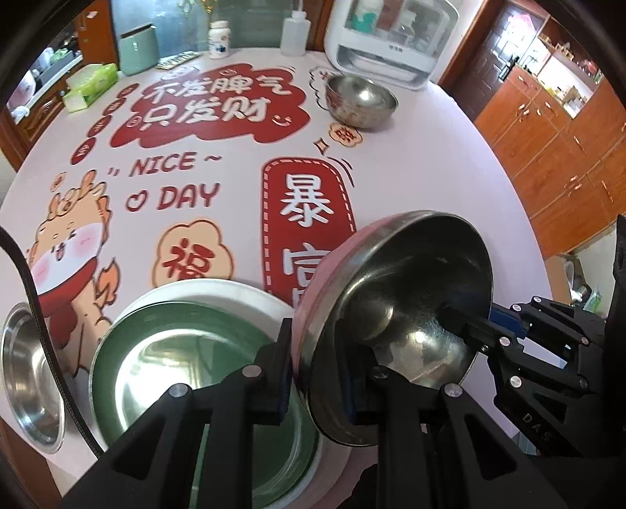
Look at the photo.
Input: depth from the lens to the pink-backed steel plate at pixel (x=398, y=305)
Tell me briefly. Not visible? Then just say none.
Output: About 15.1 cm from the camera.
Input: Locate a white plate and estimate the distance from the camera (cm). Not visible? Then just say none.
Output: (x=243, y=289), 18.6 cm
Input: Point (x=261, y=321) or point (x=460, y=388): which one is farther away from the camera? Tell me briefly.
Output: Point (x=261, y=321), I'd say.
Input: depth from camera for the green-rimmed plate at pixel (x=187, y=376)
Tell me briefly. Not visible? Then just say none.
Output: Close to 15.6 cm.
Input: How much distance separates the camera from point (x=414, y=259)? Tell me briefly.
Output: Close to 13.8 cm.
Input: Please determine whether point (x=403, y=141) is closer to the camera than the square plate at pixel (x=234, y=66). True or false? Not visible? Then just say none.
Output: none
